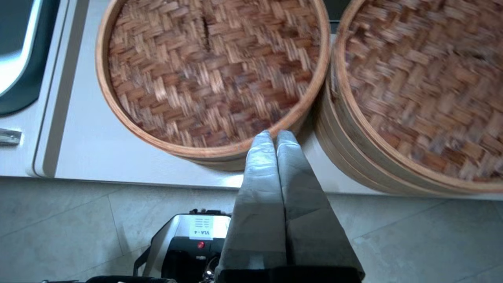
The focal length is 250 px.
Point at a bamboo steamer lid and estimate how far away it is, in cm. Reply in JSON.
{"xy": [212, 65], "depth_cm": 30.2}
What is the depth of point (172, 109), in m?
0.298
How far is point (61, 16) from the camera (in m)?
0.479
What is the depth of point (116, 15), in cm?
31.7
